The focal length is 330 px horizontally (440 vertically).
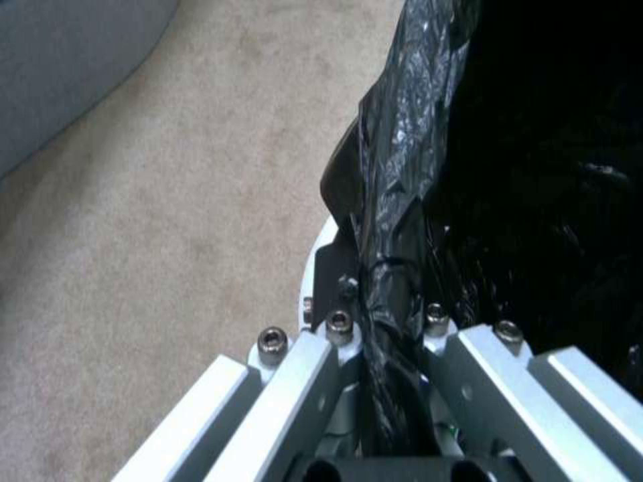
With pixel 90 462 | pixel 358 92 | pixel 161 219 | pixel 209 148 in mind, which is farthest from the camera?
pixel 358 92

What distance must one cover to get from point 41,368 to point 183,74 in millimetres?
484

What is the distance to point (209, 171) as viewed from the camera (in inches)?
23.02

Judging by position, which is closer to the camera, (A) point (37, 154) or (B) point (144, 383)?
(B) point (144, 383)

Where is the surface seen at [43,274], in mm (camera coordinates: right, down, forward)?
(-407, 32, 479)

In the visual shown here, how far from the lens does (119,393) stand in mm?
416

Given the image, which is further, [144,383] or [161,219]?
[161,219]

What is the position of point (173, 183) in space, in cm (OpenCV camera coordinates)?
(-25.5, -8.2, 56.9)

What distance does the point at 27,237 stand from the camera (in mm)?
504

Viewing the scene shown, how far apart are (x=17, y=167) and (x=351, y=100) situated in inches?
24.05

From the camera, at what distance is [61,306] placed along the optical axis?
461 millimetres

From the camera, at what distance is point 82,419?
0.400 m

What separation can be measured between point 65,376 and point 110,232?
0.172 metres

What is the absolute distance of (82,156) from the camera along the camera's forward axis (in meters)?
0.580

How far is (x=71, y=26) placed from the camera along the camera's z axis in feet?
1.726

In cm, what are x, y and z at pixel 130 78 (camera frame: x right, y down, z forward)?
(-39.4, -26.1, 67.7)

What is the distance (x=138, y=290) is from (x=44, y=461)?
18.0 cm

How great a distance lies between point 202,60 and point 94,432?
577 millimetres

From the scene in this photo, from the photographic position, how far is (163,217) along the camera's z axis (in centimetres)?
53.6

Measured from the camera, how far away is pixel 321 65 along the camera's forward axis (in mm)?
739

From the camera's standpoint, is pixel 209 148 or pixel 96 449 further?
pixel 209 148

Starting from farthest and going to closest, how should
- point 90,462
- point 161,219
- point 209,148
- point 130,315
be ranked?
point 209,148 → point 161,219 → point 130,315 → point 90,462

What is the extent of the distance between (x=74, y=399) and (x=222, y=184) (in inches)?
12.26
